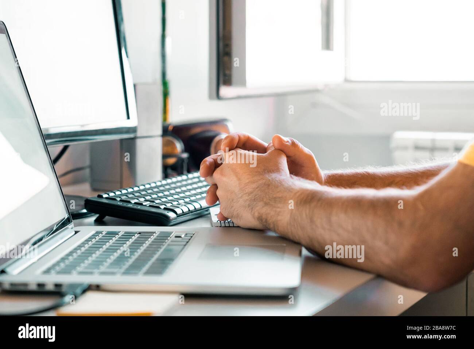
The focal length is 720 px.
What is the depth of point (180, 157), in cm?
115.6
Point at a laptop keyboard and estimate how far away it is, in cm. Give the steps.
Location: (123, 253)
Edges: (43, 272), (188, 242)
Apparent size = √((188 - 43)² + (272 - 242)²) = 148 px
True size ≈ 13.9 cm
Depth = focal length × true size / apparent size = 720 × 13.9 / 148 = 67.6 cm
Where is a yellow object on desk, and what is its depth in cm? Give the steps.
Location: (120, 304)
Edges: (56, 311), (179, 300)
Apparent size = √((179 - 56)² + (311 - 300)²) = 123 px
True size ≈ 10.2 cm
Depth = focal length × true size / apparent size = 720 × 10.2 / 123 = 59.7 cm
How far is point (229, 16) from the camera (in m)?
1.097
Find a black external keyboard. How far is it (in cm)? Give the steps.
Location: (155, 201)
Edges: (85, 208), (205, 195)
Apparent size = √((205 - 85)² + (208 - 195)²) = 121 px
True size ≈ 14.3 cm
Depth = focal length × true size / apparent size = 720 × 14.3 / 121 = 85.1 cm
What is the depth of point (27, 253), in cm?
66.7
